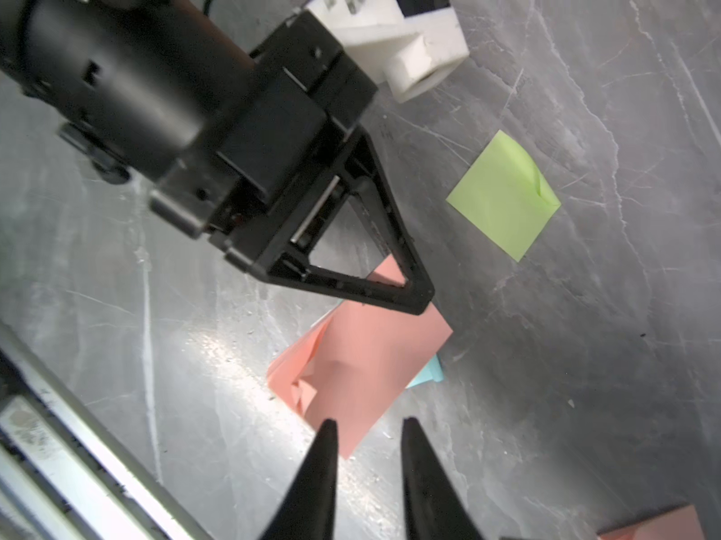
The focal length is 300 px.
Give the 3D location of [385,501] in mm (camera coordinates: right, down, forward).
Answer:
(18, 154, 219)

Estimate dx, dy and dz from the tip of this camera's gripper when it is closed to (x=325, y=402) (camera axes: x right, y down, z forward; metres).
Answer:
(-0.016, 0.004, 0.035)

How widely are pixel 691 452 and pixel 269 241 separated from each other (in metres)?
0.330

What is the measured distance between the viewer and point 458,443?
0.734 feet

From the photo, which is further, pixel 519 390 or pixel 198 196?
pixel 519 390

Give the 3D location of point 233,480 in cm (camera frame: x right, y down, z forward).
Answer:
(-9.0, 14.0, 21.9)

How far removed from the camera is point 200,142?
7.0cm

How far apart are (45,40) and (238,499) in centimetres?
24.9

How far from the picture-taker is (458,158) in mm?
248

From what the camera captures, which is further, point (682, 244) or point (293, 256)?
point (682, 244)

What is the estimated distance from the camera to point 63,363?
0.225 meters

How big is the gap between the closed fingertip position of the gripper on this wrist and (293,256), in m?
0.059

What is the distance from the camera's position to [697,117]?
0.255 metres

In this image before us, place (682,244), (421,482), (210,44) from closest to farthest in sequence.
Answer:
(421,482), (210,44), (682,244)

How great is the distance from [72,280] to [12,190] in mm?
86

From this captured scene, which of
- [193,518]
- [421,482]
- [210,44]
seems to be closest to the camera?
[421,482]

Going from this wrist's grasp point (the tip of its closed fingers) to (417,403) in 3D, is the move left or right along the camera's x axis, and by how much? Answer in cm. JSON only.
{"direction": "right", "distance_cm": 4.2}

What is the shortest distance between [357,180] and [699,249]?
0.302 m

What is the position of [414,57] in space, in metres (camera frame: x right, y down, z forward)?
(0.023, -0.084, 0.126)

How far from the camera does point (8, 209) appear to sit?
23.7 centimetres

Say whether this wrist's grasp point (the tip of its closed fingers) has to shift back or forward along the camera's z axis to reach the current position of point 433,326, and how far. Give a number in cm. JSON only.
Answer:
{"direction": "forward", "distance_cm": 5.3}

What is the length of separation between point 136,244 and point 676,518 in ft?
1.449

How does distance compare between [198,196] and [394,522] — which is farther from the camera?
[394,522]

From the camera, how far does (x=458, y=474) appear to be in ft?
0.726

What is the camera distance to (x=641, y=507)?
0.723ft

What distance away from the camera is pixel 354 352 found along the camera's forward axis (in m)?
0.136
